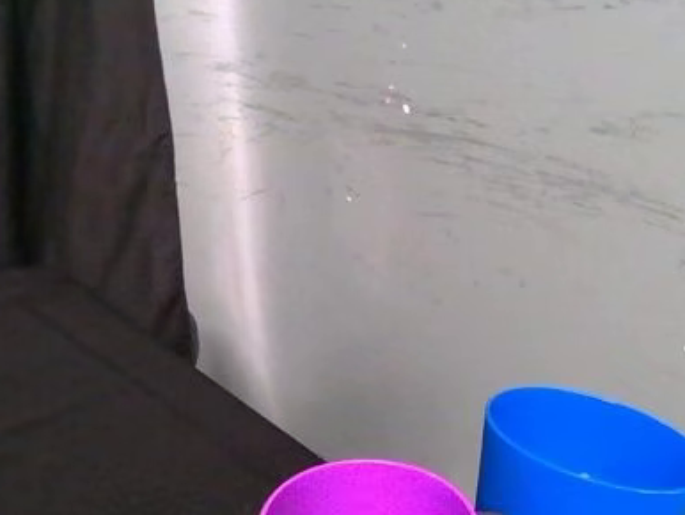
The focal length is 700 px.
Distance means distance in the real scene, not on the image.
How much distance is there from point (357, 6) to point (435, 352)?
1.227 ft

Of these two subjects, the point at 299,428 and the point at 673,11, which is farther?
the point at 299,428

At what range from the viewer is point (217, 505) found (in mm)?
429

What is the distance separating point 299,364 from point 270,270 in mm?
142

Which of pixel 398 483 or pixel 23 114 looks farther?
pixel 23 114

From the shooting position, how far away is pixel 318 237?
88.7 centimetres

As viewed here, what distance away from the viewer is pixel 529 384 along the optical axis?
0.68 meters

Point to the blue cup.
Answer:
(584, 503)

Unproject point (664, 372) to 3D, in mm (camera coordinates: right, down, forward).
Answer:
(258, 92, 563)

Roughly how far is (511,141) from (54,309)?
1.542 ft

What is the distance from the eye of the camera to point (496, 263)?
2.211 feet

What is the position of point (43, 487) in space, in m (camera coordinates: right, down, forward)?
(-0.197, 0.151, 0.440)

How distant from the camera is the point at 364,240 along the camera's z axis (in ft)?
2.69

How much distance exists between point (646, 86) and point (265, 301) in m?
0.64

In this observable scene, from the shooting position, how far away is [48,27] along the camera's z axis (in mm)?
791

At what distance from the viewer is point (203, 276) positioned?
45.98 inches

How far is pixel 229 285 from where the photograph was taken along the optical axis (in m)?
1.09

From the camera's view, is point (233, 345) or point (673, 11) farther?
point (233, 345)
